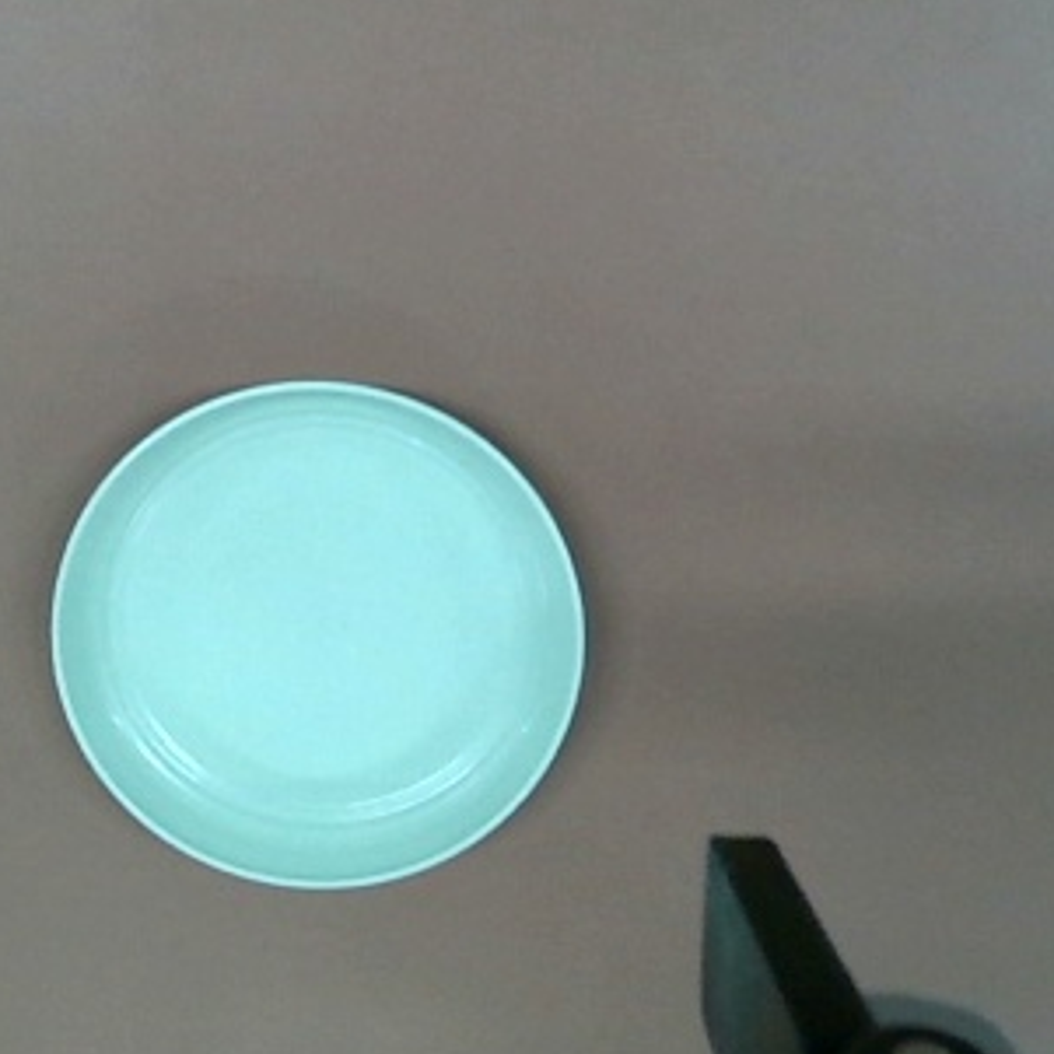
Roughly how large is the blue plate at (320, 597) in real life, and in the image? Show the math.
Actual size ≈ 19.7 cm
Opposite edges: (54, 635), (583, 635)
Size in the image = 583 - 54 = 529 px
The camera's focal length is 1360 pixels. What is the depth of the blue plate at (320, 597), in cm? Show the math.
Distance from the camera = focal length * actual size / size in the image = 1360 * 19.7 / 529 = 50.6 cm
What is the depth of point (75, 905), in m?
0.551
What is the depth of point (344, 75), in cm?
49.1
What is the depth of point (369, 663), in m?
0.527
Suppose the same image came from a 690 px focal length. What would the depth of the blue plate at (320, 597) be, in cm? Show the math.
Distance from the camera = focal length * actual size / size in the image = 690 * 19.7 / 529 = 25.7 cm
